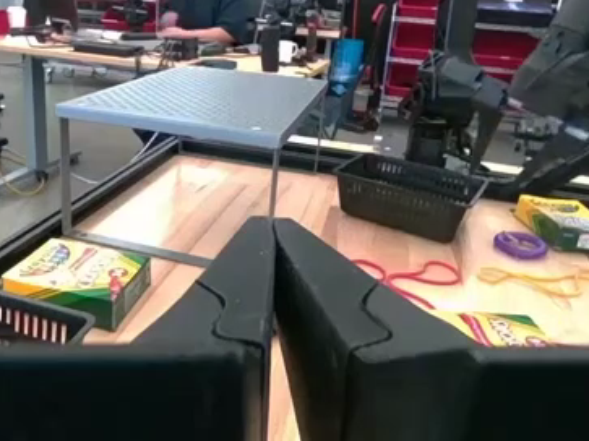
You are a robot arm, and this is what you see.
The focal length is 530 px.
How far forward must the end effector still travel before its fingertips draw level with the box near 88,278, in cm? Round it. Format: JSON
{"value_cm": 26}
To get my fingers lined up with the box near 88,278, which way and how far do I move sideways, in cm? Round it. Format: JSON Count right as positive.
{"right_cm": -12}
